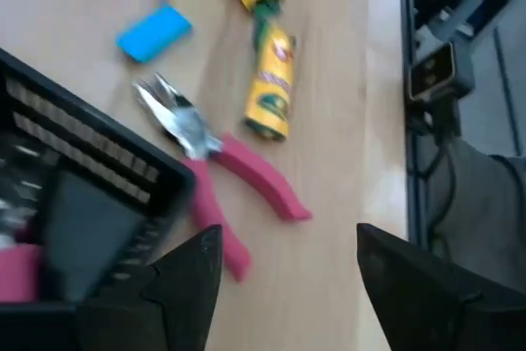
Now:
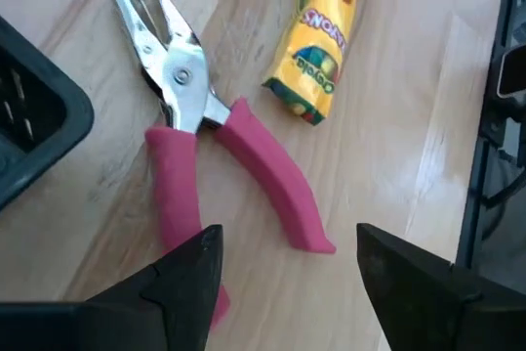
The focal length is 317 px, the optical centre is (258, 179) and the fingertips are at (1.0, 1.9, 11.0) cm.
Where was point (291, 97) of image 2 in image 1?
[261, 128]
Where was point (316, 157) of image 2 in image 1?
[287, 164]
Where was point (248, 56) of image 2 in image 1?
[226, 107]
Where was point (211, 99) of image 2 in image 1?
[209, 137]
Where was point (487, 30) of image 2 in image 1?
[395, 55]
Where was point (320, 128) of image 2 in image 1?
[285, 144]
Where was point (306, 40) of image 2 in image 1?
[263, 91]
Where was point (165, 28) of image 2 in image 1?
[169, 101]
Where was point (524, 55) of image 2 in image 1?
[422, 67]
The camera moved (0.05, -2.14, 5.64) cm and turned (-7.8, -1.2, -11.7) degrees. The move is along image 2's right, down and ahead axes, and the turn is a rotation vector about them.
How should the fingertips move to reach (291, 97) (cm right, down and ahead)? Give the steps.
Match in image 1: (261, 128)
Lens distortion: small
Corrected for the turn = (261, 128) rotated by (7.8, 1.2, 11.7) degrees = (283, 85)
Parallax in y = 85 - 97 = -12 px
Pixels from centre = 85 - 179 = -94 px
Depth = (focal length · move down - pixels from centre · move ahead) / parallax = (317 · (-2.14) - (-94) · 5.64) / (-12) = (-678.38 - (-530.16)) / (-12) = -148.22 / (-12) = 12.4 cm
Right of the camera = (x - centre x) · depth / focal length = (291 - 258) · 12.4 / 317 = 1.3 cm
Down from the camera = (y - centre y) · depth / focal length = (97 - 179) · 12.4 / 317 = -3.2 cm
From the fingertips = (right, down, depth) - fingertips = (1.3, -3.2, 12.4) - (1.0, 1.9, 11.0) = (0.3, -5.1, 1.4) cm
Would closing now pinch that exact spot? no
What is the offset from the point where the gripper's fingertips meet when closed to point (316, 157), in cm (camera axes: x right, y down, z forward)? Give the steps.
Match in image 1: (287, 164)
Lens distortion: small
Corrected for the turn = (287, 164) rotated by (7.8, 1.2, 11.7) degrees = (301, 127)
Parallax in y = 127 - 157 = -30 px
Pixels from centre = 127 - 179 = -52 px
Depth = (focal length · move down - pixels from centre · move ahead) / parallax = (317 · (-2.14) - (-52) · 5.64) / (-30) = (-678.38 - (-293.28)) / (-30) = -385.1 / (-30) = 12.8 cm
Right of the camera = (x - centre x) · depth / focal length = (316 - 258) · 12.8 / 317 = 2.3 cm
Down from the camera = (y - centre y) · depth / focal length = (157 - 179) · 12.8 / 317 = -0.9 cm
From the fingertips = (right, down, depth) - fingertips = (2.3, -0.9, 12.8) - (1.0, 1.9, 11.0) = (1.3, -2.8, 1.8) cm
Would closing now pinch that exact spot? no
